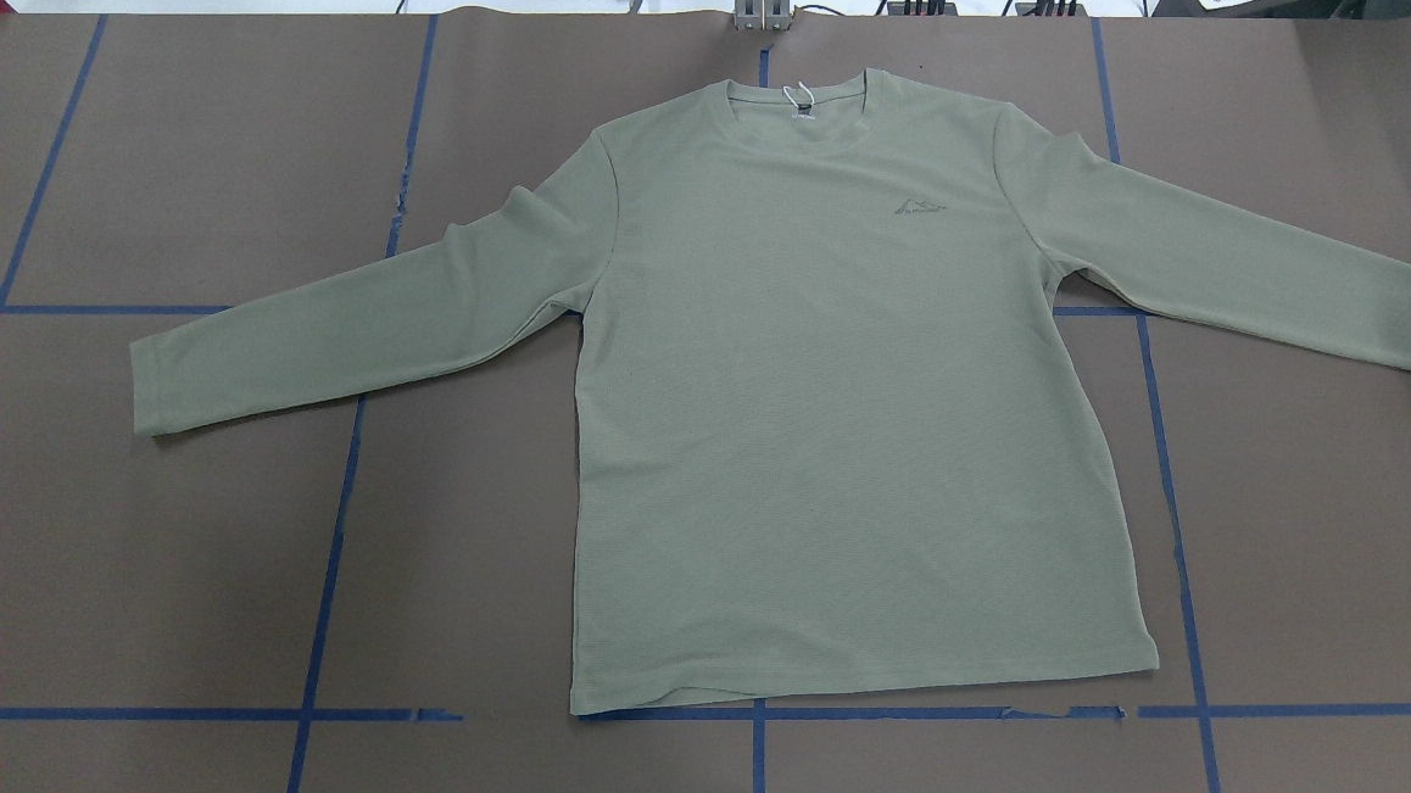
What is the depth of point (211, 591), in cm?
78.9
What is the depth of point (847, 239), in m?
0.932
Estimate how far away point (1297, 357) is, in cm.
89.0
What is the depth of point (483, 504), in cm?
82.2
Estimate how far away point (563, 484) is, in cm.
83.1
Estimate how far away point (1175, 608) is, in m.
0.794
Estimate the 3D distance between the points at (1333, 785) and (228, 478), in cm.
105.3
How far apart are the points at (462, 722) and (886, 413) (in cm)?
48.7
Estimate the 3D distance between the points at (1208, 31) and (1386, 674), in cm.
75.1
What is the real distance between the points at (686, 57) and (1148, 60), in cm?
55.5
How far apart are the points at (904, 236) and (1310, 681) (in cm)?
57.8
